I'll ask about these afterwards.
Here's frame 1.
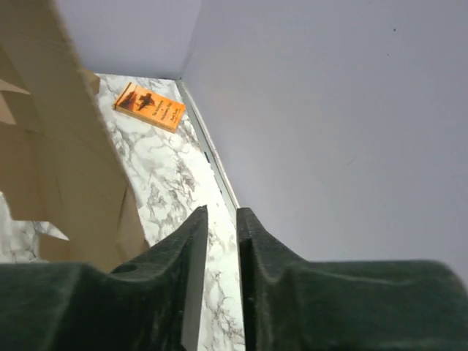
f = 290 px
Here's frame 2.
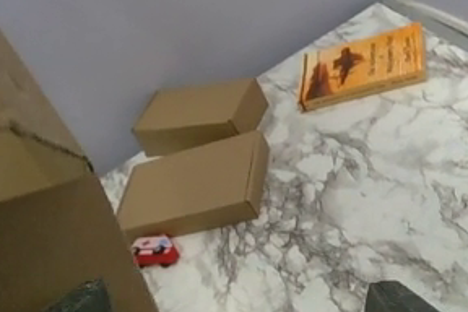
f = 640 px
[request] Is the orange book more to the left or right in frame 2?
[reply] right
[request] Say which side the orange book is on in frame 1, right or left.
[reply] left
